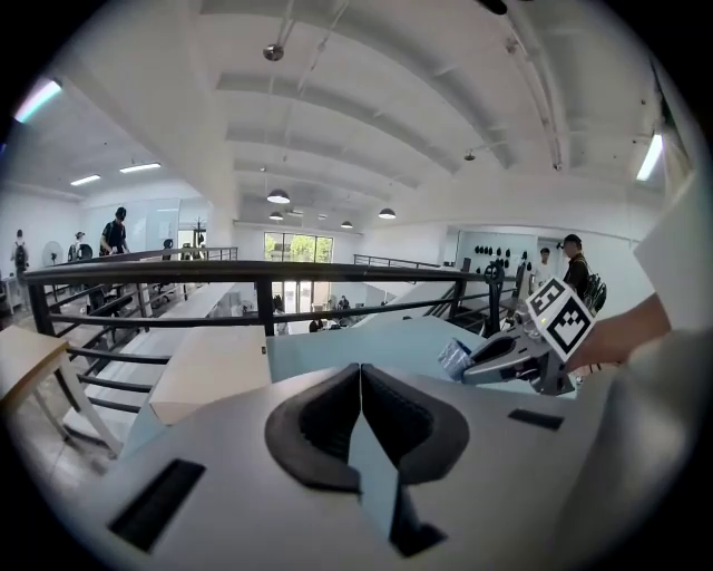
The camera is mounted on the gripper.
far object the tape at (453, 358) vs point (370, 135)	Point (370, 135).
nearest pick (point (407, 320), point (207, 232))	Point (407, 320).
lens-to-point (419, 185) distance	5.05 meters.
the tape at (453, 358)–point (207, 232) distance	5.20 meters.
